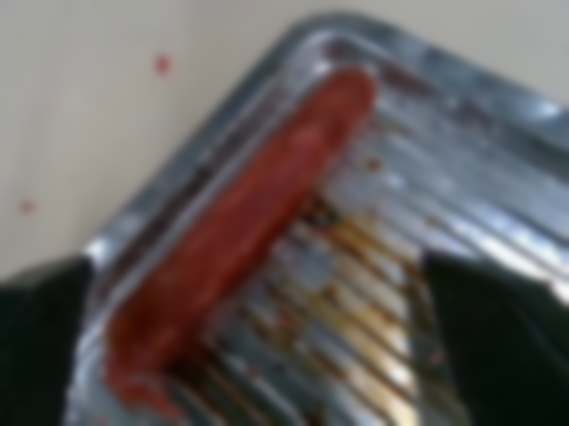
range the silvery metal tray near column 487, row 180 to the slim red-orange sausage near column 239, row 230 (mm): 65
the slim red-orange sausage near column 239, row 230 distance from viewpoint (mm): 118
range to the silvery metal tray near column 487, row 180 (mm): 129
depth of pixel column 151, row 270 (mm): 121
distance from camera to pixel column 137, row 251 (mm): 125
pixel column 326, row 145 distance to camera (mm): 129
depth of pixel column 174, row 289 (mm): 115
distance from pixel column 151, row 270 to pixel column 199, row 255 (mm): 14
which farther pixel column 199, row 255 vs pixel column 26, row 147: pixel column 26, row 147
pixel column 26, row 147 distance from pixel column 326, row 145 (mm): 100
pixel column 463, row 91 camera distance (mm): 135
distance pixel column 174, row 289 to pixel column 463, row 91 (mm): 92
